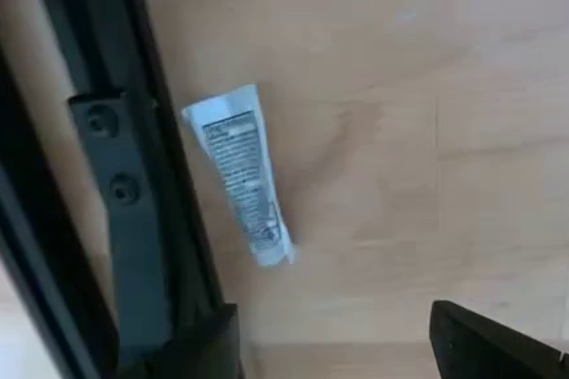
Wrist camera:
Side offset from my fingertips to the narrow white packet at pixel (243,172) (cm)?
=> left: 2.6
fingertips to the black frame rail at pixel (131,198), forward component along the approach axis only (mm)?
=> 25
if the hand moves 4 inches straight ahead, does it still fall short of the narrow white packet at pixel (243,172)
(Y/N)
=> N
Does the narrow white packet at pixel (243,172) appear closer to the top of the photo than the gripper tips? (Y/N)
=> Y
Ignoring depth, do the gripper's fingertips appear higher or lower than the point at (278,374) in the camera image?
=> higher
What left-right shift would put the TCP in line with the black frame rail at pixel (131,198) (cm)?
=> left: 5.7
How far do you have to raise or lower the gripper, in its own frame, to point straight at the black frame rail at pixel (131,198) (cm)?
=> up: 2.5
